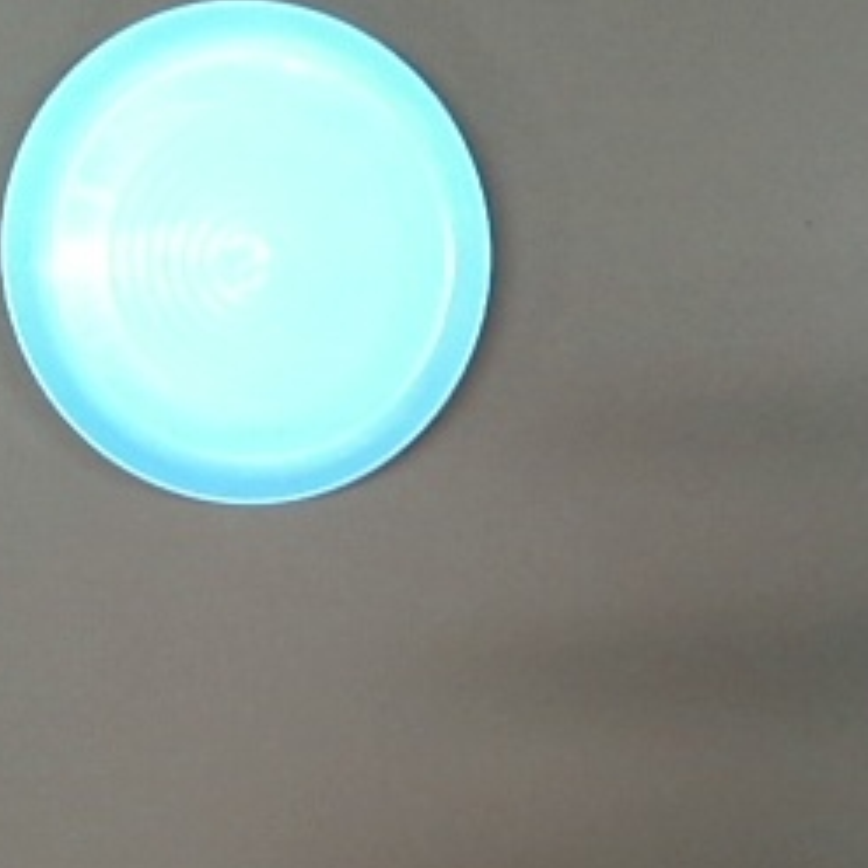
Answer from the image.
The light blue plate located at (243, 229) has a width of 18.5 cm.
